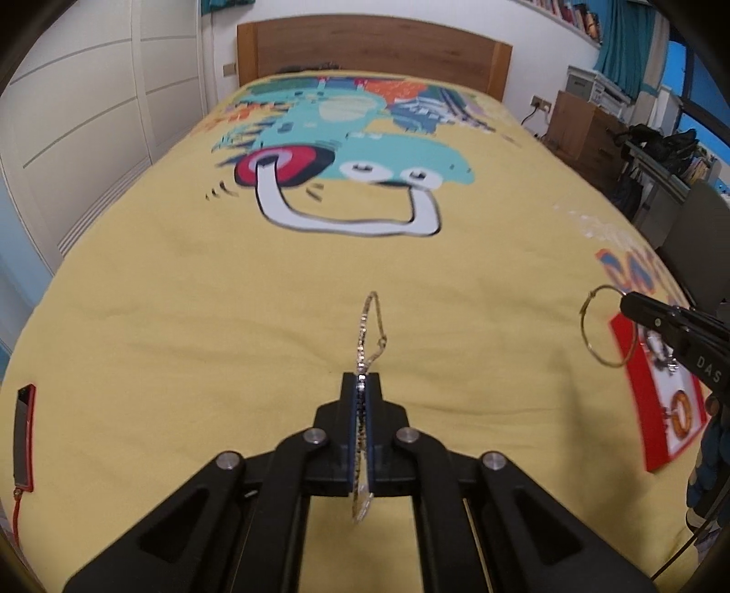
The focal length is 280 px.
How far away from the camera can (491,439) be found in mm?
184

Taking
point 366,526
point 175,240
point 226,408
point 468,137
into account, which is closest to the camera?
point 366,526

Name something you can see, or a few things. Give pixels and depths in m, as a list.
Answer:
- bedspread (183, 319): 0.236 m

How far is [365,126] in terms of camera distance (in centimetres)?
61.9

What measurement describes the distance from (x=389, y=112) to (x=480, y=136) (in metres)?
0.302

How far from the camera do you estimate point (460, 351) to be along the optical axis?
0.229 m

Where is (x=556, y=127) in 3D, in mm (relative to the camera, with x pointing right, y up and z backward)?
(1316, 1213, -1248)

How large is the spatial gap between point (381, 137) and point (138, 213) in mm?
537

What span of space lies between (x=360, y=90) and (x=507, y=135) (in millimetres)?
616

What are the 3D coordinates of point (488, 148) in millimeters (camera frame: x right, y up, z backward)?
(344, 427, -612)

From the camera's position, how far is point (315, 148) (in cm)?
47.7

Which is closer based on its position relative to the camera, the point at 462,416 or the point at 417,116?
the point at 462,416

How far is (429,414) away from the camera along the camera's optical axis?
19.6 cm

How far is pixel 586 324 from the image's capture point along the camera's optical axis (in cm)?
24.8

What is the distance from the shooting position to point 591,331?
0.796 ft

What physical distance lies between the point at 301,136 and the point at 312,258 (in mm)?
426

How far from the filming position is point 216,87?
1150mm

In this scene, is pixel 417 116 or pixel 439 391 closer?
pixel 439 391
